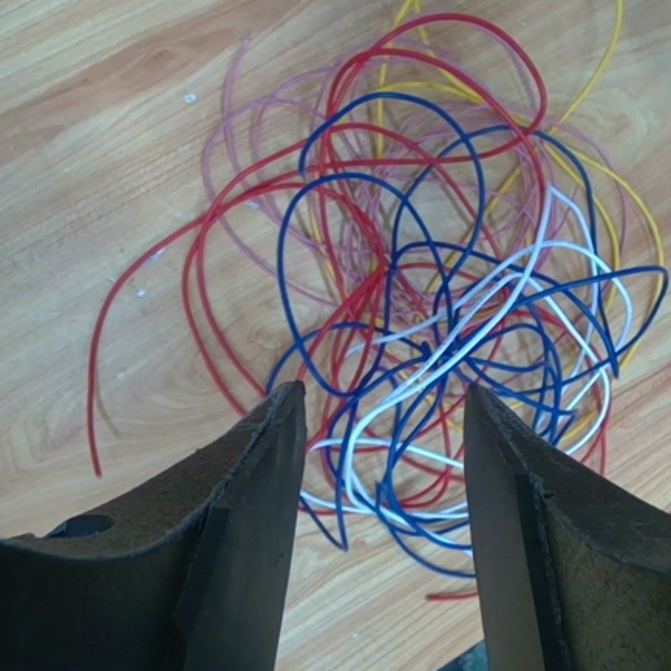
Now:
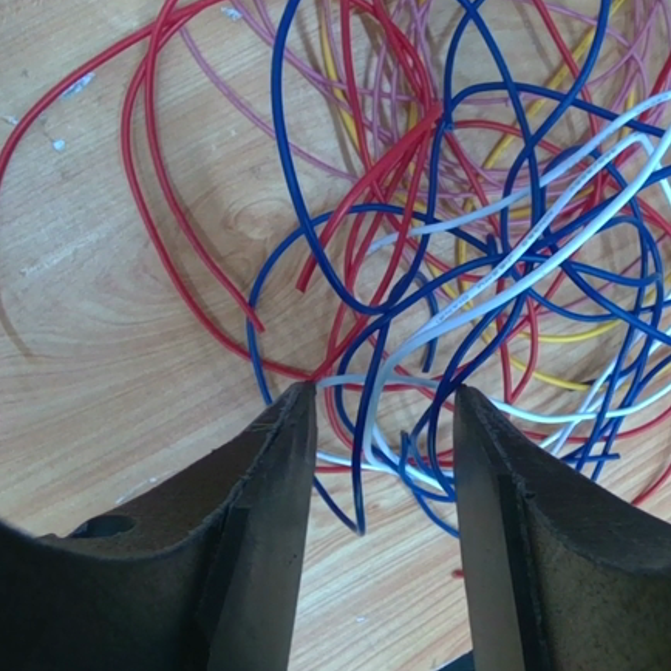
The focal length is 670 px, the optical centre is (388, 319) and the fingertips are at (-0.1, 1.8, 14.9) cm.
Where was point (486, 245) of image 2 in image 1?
[422, 348]
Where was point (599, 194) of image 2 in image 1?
[507, 307]
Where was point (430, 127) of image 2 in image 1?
[384, 269]
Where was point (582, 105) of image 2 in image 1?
[477, 255]
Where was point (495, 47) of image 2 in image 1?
[421, 220]
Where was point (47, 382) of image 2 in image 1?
[128, 452]
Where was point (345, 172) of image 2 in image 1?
[329, 301]
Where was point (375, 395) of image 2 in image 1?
[352, 448]
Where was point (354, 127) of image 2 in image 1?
[334, 271]
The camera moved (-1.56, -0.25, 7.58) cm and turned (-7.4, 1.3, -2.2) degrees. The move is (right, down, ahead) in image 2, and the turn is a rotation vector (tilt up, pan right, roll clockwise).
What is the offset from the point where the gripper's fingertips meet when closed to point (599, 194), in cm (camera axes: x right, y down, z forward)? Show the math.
In image 1: (507, 307)
Lens distortion: small
Without the rotation = (507, 307) rotated by (7.4, -1.3, 2.2) degrees = (495, 224)
Parallax in x = 495 − 599 = -104 px
Pixels from centre = 495 − 388 = 107 px
Depth = (focal length × move right − pixels from centre × move ahead) / parallax = (670 × (-1.56) − 107 × 7.58) / (-104) = (-1045.2 − 811.06) / (-104) = -1856.26 / (-104) = 17.8 cm
Right of the camera = (x − centre x) × depth / focal length = (599 − 388) × 17.8 / 670 = 5.6 cm
Down from the camera = (y − centre y) × depth / focal length = (194 − 319) × 17.8 / 670 = -3.3 cm
Offset = (right, down, depth) − fingertips = (5.6, -3.3, 17.8) − (-0.1, 1.8, 14.9) = (5.7, -5.1, 2.9) cm
Is that point where the fingertips would close? no
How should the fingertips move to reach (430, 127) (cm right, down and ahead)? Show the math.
In image 1: (384, 269)
Lens distortion: small
Without the rotation = (384, 269) rotated by (7.4, -1.3, 2.2) degrees = (372, 180)
Parallax in x = 372 − 430 = -58 px
Pixels from centre = 372 − 388 = -16 px
Depth = (focal length × move right − pixels from centre × move ahead) / parallax = (670 × (-1.56) − (-16) × 7.58) / (-58) = (-1045.2 − (-121.28)) / (-58) = -923.92 / (-58) = 15.9 cm
Right of the camera = (x − centre x) × depth / focal length = (430 − 388) × 15.9 / 670 = 1.0 cm
Down from the camera = (y − centre y) × depth / focal length = (127 − 319) × 15.9 / 670 = -4.6 cm
Offset = (right, down, depth) − fingertips = (1.0, -4.6, 15.9) − (-0.1, 1.8, 14.9) = (1.1, -6.4, 1.0) cm
Is that point where the fingertips would close? no
